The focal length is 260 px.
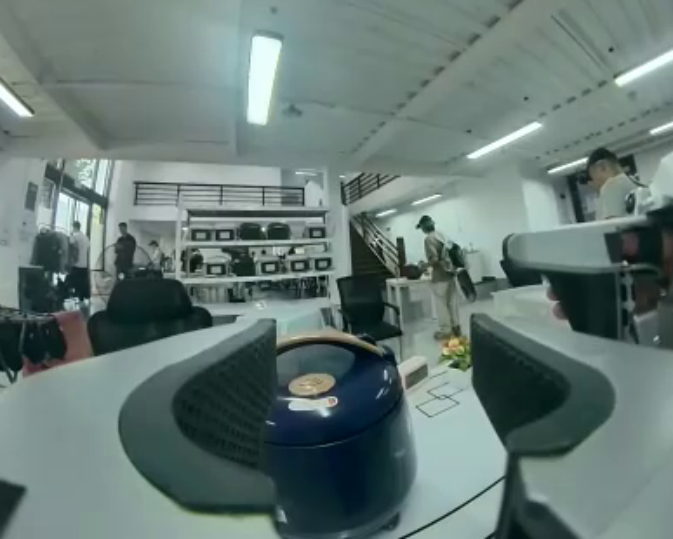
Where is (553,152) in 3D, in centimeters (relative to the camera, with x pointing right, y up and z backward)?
(438.2, 214.9, -380.4)

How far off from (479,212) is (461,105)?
2.950 m

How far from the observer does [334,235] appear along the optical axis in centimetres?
375.9

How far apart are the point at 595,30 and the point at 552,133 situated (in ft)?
8.041

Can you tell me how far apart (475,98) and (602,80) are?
1687 mm

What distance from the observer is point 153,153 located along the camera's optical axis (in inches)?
120.16

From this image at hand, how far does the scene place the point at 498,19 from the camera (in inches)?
45.48

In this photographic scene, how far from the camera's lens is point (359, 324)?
9.053 ft

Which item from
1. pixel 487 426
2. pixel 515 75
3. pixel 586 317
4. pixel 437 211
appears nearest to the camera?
pixel 586 317

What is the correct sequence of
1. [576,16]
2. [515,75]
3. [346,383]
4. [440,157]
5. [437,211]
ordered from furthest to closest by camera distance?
[437,211], [440,157], [515,75], [576,16], [346,383]

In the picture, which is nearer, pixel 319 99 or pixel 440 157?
pixel 319 99

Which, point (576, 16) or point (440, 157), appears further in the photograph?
point (440, 157)

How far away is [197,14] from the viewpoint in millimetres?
1185

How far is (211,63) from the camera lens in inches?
67.30

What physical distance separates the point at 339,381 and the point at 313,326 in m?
2.473

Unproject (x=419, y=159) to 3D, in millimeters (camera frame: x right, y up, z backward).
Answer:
(1475, 1938, -4199)

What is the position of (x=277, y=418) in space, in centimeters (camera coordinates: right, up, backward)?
(-7.0, -17.3, -30.3)

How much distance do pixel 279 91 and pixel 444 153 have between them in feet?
10.062

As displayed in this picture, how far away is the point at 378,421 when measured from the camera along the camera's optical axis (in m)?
0.309

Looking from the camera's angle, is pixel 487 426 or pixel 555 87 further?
pixel 555 87

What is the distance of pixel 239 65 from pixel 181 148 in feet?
6.319

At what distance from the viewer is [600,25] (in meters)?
0.867

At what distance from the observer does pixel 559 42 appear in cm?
121.4
